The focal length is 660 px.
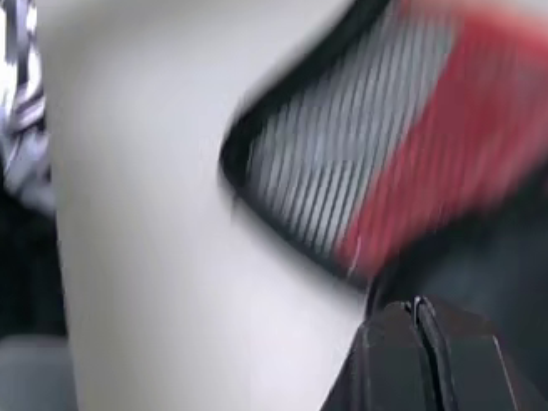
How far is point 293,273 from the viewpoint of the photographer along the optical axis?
0.224 metres

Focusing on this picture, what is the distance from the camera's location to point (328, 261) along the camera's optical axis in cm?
21.4

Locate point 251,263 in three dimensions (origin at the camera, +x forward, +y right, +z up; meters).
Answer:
(0.233, -0.007, -0.021)

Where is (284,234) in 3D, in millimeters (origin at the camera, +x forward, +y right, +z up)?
(229, 4, -10)

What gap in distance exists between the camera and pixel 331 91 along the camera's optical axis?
0.843 ft

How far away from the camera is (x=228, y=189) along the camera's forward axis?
0.253 m

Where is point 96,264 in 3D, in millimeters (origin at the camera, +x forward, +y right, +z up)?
(264, -69, -24)

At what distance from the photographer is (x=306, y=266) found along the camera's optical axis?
22.1 centimetres

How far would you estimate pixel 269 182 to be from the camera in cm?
24.1

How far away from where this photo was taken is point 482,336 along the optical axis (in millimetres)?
74

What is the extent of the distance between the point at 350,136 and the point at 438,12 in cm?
6.7

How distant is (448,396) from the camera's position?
2.57 inches

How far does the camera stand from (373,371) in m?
0.070
